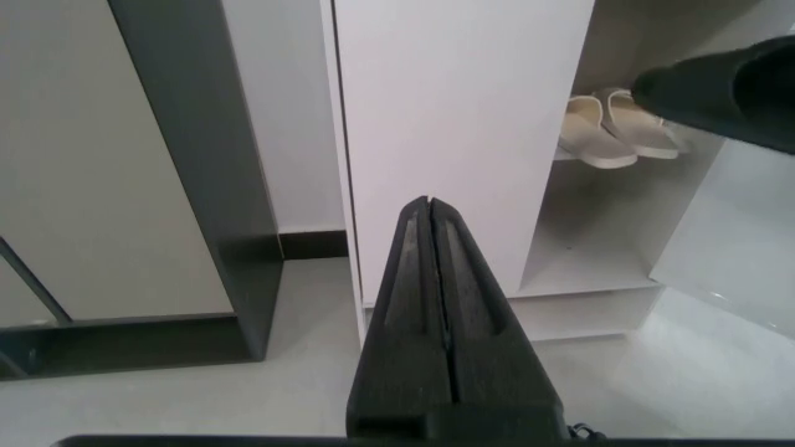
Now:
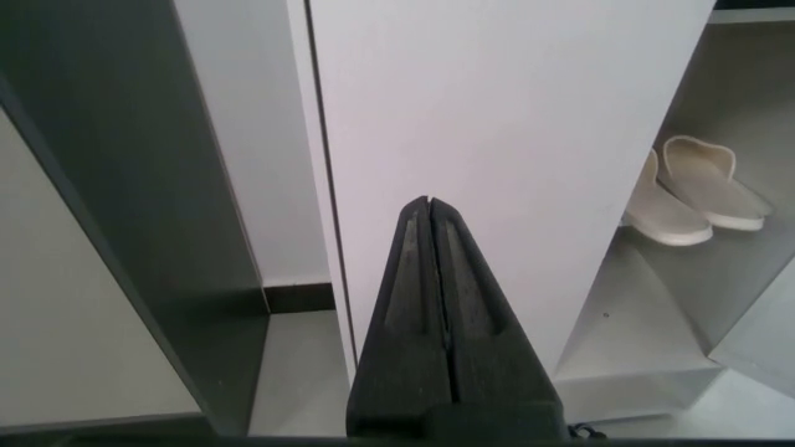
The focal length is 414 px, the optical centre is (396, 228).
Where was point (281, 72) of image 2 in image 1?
[298, 42]
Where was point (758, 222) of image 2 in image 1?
[673, 153]
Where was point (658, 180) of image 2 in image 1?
[603, 125]
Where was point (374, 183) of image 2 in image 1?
[372, 103]
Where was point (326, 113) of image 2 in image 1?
[338, 48]
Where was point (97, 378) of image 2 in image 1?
[155, 276]
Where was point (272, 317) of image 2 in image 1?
[286, 263]
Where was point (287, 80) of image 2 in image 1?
[303, 48]
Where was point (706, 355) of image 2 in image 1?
[647, 276]
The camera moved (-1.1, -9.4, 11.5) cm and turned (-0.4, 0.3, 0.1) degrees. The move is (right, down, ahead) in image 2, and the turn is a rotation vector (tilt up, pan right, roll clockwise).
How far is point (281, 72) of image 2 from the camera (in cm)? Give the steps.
Same point in image 1: (298, 42)
Lens distortion: small
Corrected for the turn = (298, 42) rotated by (0.4, -0.3, -0.1) degrees = (295, 38)
Disparity in y = 38 - 72 = -34 px
Pixels from centre = 38 - 228 = -190 px
Depth = (focal length * move down - pixels from centre * move ahead) / disparity = (414 * (-9.4) - (-190) * 11.5) / (-34) = (-3891.6 - (-2185)) / (-34) = -1706.6 / (-34) = 50.2 cm
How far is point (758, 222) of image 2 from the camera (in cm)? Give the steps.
Same point in image 1: (673, 153)
Lens distortion: small
Corrected for the turn = (673, 153) rotated by (0.4, -0.3, -0.1) degrees = (670, 150)
Disparity in x = 670 - 758 = -88 px
Pixels from centre = 670 - 396 = 274 px
Depth = (focal length * move right - pixels from centre * move ahead) / disparity = (414 * (-1.1) - 274 * 11.5) / (-88) = (-455.4 - 3151) / (-88) = -3606.4 / (-88) = 41.0 cm
